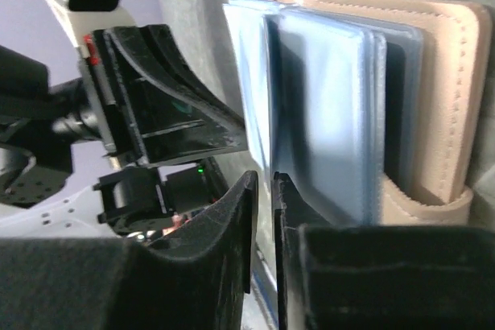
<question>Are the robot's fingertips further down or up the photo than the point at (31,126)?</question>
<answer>down</answer>
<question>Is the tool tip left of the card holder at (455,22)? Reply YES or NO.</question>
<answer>YES</answer>
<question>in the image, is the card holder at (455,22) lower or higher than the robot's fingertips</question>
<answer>higher</answer>
